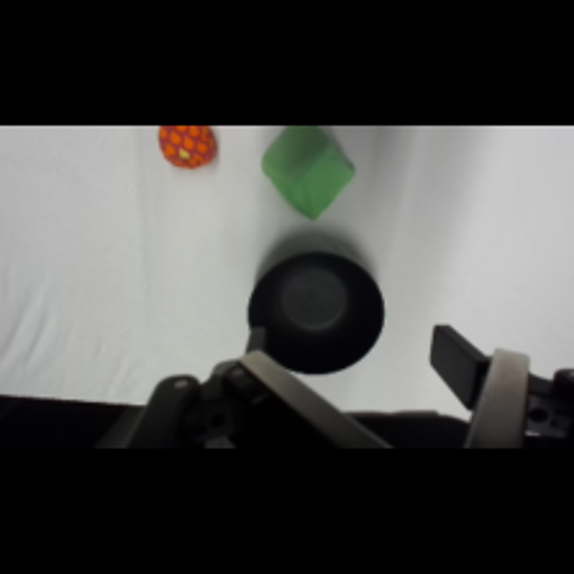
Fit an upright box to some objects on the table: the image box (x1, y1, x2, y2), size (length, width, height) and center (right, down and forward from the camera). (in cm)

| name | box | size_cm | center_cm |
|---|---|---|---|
| green cube | [261, 126, 356, 220] | [9.8, 8.1, 4.6] | [2.5, -14.2, 37.8] |
| black bowl | [249, 254, 384, 374] | [17.0, 16.4, 5.5] | [4.3, 3.4, 43.7] |

